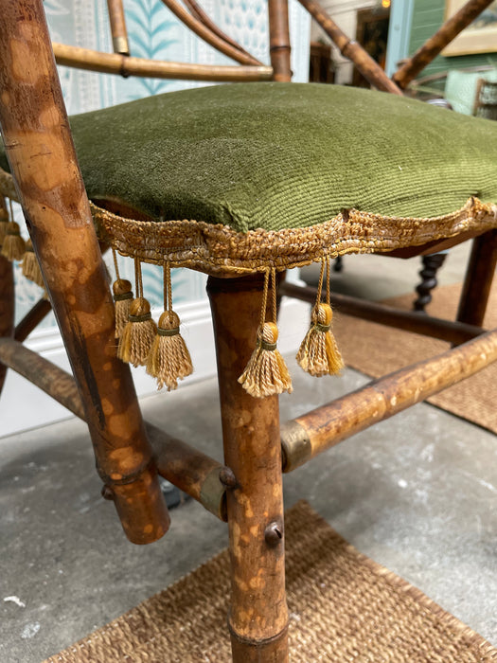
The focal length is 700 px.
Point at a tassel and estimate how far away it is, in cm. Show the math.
Pixel: (266, 356)
Edge pixels: (263, 397), (273, 268)
Span in pixels = sqrt((273 - 263)^2 + (397 - 268)^2) = 129 px
True span: about 7.2 cm
Distance = focal length * true span / span in pixels = 700 * 7.2 / 129 = 39.1 cm
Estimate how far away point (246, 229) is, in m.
0.36
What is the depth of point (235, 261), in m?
0.36
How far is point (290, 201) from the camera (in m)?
0.37
